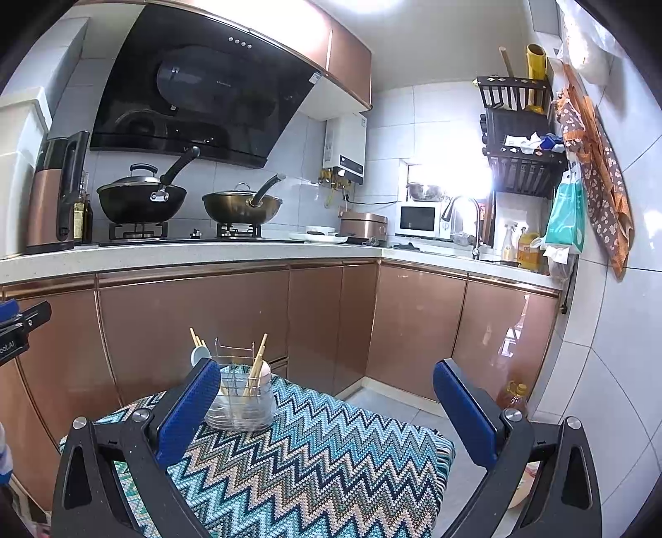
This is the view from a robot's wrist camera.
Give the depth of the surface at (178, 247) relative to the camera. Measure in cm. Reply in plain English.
49.8 centimeters, roughly.
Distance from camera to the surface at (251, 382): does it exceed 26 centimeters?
yes
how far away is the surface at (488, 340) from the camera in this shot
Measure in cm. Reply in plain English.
I'd estimate 94.4 centimeters.
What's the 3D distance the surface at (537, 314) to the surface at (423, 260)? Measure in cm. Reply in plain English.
Estimated: 58.9 centimeters.
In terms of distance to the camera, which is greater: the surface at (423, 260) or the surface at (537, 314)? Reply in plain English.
The surface at (423, 260) is further.
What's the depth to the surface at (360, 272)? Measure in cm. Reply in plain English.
It's 112.9 centimeters away.
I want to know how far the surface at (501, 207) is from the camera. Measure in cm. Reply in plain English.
Its depth is about 126.3 centimeters.
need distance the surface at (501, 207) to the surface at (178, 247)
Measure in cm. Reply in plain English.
About 167.0 centimeters, straight-line.
